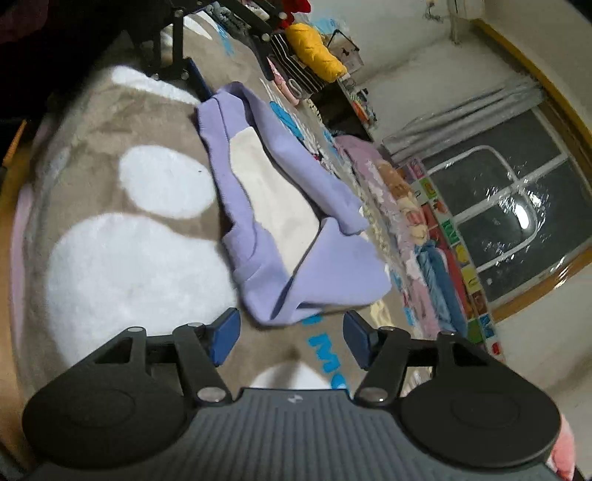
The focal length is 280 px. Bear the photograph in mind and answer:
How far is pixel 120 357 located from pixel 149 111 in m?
0.173

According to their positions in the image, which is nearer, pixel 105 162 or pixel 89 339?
pixel 89 339

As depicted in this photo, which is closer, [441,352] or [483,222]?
[441,352]

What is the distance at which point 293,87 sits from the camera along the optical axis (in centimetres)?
61.6

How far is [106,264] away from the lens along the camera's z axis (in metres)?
0.107

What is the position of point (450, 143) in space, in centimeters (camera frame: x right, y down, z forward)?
(115.5, -78.7, 169.3)

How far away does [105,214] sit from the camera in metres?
0.115

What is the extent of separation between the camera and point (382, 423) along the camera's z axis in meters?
0.046

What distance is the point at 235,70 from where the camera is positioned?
0.368 m

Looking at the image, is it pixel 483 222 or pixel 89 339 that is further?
pixel 483 222

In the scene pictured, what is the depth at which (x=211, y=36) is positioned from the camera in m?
0.347

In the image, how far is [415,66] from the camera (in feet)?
6.313

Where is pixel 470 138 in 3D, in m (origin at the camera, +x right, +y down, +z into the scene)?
(1.335, -0.844, 1.647)

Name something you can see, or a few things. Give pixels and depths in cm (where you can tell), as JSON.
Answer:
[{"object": "dark window", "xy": [511, 221]}, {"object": "brown plush blanket", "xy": [93, 121], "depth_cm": 12.2}]

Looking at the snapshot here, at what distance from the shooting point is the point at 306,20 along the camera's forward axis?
3.981 ft

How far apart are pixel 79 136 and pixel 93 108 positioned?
2.8cm

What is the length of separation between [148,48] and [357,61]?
229.0 centimetres

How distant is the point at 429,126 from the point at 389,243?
1184 millimetres
